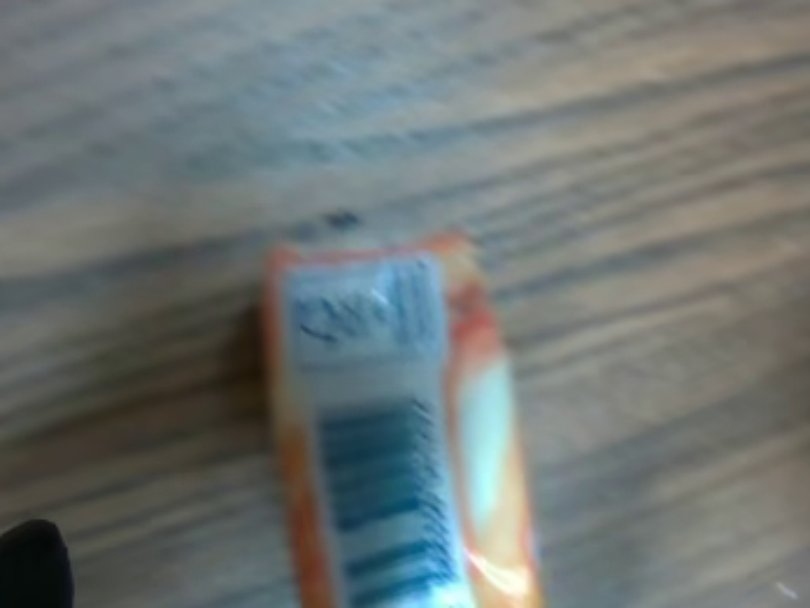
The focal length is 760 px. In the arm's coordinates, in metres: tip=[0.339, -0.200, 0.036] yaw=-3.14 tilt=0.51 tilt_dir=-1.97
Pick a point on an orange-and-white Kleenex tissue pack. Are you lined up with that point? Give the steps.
Orange-and-white Kleenex tissue pack: at (389, 369)
Where the gripper would land: (443, 565)
Offset right in the image ≈ -0.008 m
Offset up in the image ≈ 0.025 m
Image right, in the arm's axes = (cos(yaw), sin(yaw)) = (cos(-3.14), sin(-3.14)) = (-1.000, -0.002)
Image up, in the arm's axes = (-sin(yaw), cos(yaw)) = (0.002, -1.000)
Move = offset right × image right + offset up × image up = -0.008 × (-1.000, -0.002) + 0.025 × (0.002, -1.000) = (0.008, -0.025) m
Goal = tip + move = (0.339, -0.200) + (0.008, -0.025) = (0.347, -0.225) m
Distance to move = √(0.008² + (-0.025)²) = 0.026 m
Lined up (within 0.02 m)? 0.026 ≥ 0.02, so no
